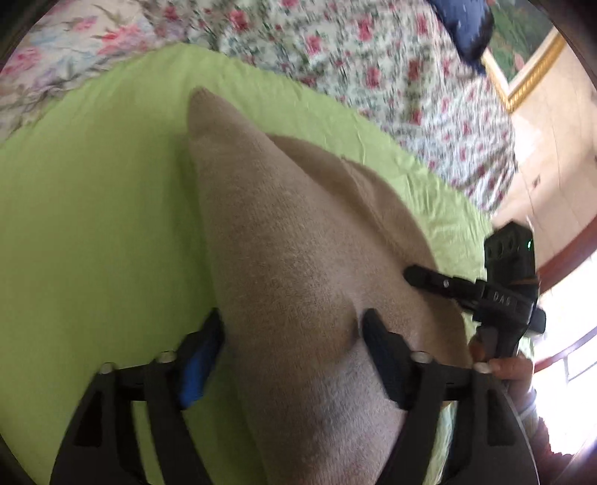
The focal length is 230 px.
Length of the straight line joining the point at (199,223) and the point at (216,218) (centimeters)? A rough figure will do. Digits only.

5

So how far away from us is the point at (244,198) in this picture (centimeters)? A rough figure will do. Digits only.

12

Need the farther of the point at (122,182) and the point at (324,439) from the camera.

point at (122,182)

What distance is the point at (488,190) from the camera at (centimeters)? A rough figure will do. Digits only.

66

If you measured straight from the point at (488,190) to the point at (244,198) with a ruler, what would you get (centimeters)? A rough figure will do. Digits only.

99

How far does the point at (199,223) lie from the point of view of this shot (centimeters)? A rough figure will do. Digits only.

16

